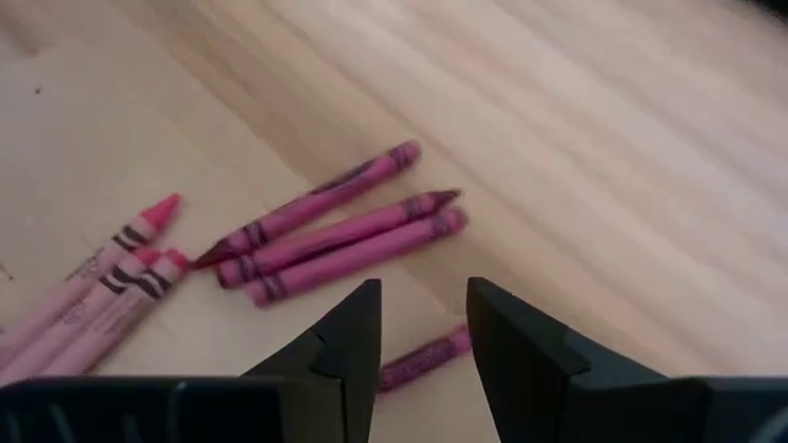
Which edge of the photo, right or left, is the maroon crayon @ column 241, row 270 farther from?

right

Suppose the maroon crayon @ column 241, row 270 got nudged directly away from the magenta crayon @ column 378, row 170. Would it move to the left or right in the image?

left

